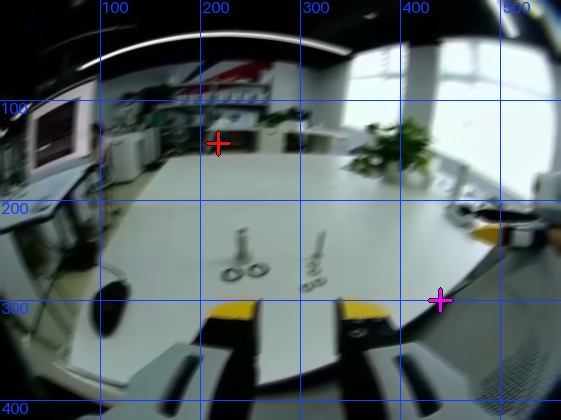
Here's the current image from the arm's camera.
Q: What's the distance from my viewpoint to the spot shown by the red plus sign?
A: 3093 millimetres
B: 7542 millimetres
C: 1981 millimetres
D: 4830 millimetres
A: D
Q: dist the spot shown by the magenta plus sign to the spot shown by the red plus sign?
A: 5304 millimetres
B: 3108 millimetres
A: A
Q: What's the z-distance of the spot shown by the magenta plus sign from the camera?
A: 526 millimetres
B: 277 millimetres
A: B
